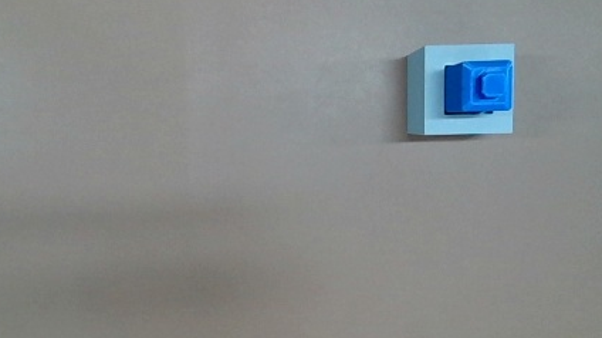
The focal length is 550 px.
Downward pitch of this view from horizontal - 85 deg
